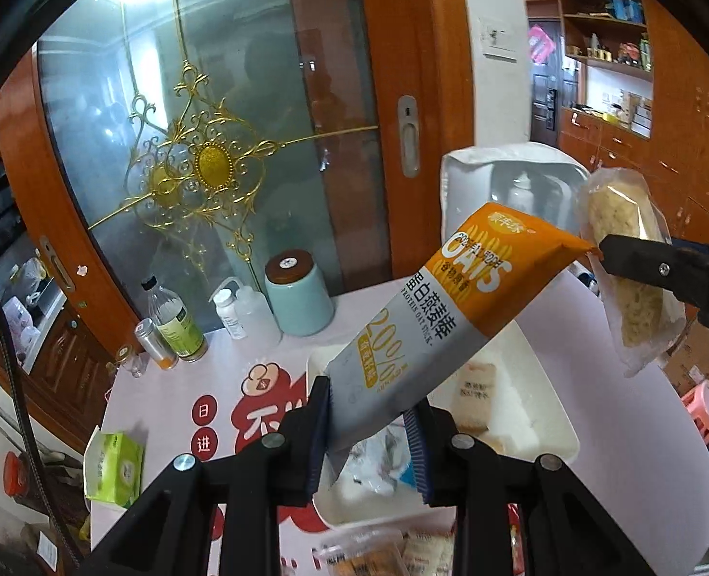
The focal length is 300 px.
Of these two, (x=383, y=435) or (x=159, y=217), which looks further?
(x=159, y=217)

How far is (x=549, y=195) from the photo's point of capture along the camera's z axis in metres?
0.419

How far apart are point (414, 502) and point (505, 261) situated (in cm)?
35.5

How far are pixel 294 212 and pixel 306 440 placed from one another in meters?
0.513

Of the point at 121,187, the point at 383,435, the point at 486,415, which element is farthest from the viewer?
the point at 121,187

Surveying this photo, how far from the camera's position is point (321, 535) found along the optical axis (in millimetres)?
273

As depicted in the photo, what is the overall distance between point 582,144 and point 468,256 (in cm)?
211.9

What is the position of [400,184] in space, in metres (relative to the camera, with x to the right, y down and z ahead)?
(0.087, -0.199, 0.539)

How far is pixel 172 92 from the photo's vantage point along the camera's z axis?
1.099ft

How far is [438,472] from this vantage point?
0.065 metres

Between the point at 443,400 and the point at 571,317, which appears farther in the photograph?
the point at 571,317

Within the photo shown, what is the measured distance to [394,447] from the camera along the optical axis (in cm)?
34.5

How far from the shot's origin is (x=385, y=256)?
649 millimetres

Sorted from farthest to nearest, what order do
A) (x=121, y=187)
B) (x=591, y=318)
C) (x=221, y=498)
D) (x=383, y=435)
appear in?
(x=591, y=318)
(x=121, y=187)
(x=383, y=435)
(x=221, y=498)

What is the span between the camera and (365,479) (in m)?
0.296

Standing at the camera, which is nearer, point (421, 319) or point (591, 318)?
point (421, 319)

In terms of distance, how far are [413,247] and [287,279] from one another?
29.4 centimetres

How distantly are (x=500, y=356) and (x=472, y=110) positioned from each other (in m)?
0.447

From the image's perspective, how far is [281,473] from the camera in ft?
0.215

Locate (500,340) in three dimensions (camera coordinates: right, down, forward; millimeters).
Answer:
(234, 80, 428)

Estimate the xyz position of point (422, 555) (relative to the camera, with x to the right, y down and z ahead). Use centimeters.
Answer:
(7.7, 30.3, 22.8)

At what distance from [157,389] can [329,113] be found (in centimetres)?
61.6

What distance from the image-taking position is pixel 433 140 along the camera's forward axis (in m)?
0.489
